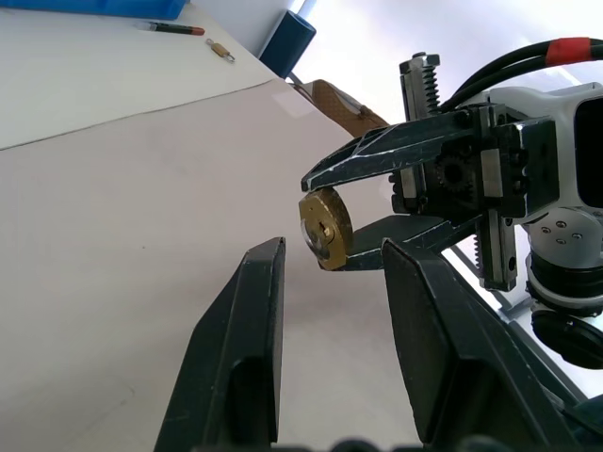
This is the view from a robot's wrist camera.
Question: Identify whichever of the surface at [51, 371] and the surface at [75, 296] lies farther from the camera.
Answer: the surface at [75, 296]

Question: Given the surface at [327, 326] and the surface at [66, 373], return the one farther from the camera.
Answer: the surface at [327, 326]

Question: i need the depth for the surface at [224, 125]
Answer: 45.7 centimeters

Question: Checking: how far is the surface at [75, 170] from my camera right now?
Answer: 27.9 centimeters

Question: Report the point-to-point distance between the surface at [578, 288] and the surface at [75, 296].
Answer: 34.6 centimeters

